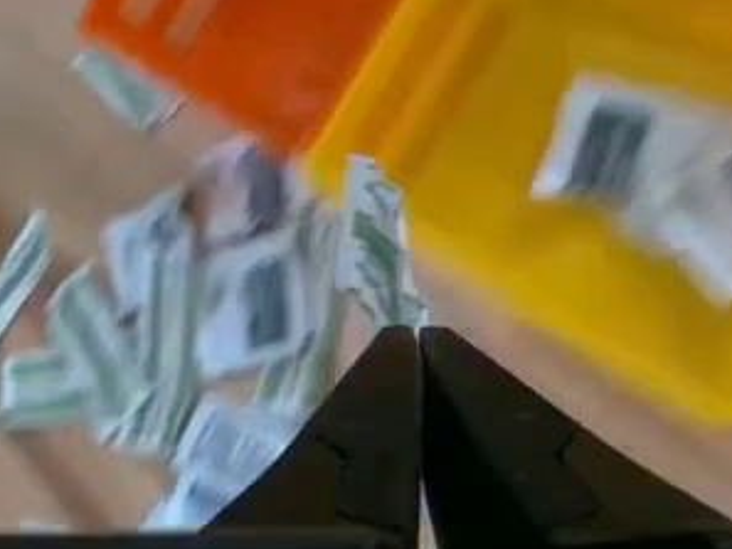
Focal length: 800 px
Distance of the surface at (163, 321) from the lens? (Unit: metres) 0.345 metres
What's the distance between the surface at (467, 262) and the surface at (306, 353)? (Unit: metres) 0.101 metres
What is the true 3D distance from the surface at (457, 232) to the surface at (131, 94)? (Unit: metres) 0.198 metres
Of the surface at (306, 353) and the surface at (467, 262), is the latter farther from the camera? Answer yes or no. no
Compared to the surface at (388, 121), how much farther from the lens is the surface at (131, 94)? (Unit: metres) 0.118 metres
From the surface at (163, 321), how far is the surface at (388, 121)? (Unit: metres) 0.138 metres
